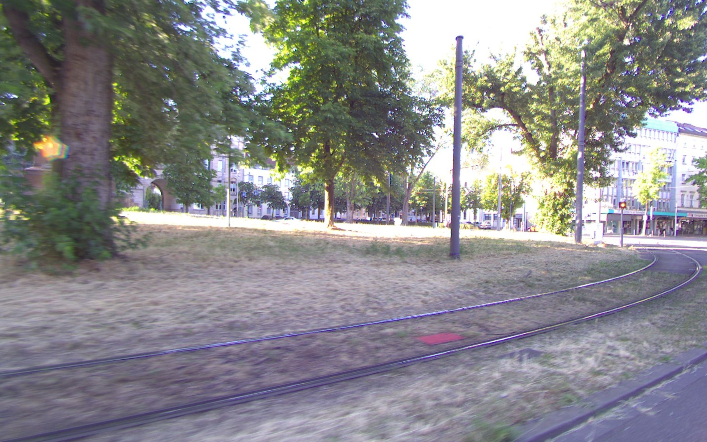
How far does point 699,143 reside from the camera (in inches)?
2919

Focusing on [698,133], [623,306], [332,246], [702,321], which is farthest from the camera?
[698,133]

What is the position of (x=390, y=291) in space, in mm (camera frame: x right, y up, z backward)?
(719, -1301, -7525)

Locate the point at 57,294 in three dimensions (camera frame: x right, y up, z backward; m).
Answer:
(-4.29, -1.03, -5.78)

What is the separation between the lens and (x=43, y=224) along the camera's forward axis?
22.0ft

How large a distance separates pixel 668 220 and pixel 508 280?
271 feet

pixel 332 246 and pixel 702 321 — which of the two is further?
pixel 332 246

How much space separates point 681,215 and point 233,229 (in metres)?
87.2

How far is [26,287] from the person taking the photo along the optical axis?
5.98m

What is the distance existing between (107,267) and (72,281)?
33.5 inches

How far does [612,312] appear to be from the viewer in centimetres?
671

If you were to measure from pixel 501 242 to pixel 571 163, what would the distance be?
40.7ft

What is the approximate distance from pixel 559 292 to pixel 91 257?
376 inches

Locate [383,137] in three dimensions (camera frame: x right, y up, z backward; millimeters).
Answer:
(1285, 3465, -16890)

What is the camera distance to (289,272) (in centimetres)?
810

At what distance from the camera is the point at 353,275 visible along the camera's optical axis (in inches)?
329

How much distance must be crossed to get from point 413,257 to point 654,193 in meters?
79.9

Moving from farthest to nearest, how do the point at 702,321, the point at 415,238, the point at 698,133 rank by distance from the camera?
the point at 698,133, the point at 415,238, the point at 702,321

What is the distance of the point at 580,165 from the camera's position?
28.6 meters

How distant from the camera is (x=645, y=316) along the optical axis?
6.36m

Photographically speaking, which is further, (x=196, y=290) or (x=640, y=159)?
(x=640, y=159)

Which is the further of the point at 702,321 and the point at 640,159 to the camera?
the point at 640,159

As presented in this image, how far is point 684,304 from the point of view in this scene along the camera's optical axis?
738cm
